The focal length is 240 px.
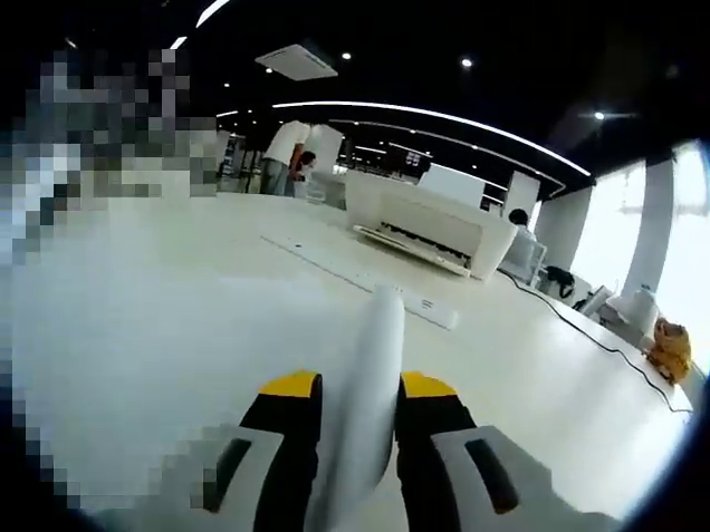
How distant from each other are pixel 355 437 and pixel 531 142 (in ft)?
14.25

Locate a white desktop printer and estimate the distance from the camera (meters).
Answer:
(429, 226), 0.530 meters

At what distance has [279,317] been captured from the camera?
17.2cm

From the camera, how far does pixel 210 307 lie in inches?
5.96

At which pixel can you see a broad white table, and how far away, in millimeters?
(168, 366), 89 millimeters

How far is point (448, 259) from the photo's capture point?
1.685ft

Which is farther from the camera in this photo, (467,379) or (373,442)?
(467,379)

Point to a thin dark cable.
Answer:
(597, 342)

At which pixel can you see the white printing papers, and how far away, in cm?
(367, 399), 8.9 cm

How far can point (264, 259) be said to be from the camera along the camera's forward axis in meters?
0.27

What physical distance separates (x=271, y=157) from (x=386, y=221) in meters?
2.20

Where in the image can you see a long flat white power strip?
(367, 282)

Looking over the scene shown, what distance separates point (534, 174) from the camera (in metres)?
3.86

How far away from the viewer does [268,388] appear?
3.26 inches

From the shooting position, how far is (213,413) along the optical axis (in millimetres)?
79

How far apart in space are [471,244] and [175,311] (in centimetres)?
53.7

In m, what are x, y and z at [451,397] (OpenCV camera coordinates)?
(0.039, 0.053, 0.078)

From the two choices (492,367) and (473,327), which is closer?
(492,367)

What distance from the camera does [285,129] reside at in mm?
2283

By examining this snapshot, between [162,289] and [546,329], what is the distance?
0.53m

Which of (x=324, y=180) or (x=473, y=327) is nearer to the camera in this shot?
(x=473, y=327)

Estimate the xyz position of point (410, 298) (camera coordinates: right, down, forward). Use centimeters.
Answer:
(6.7, 3.9, 27.6)
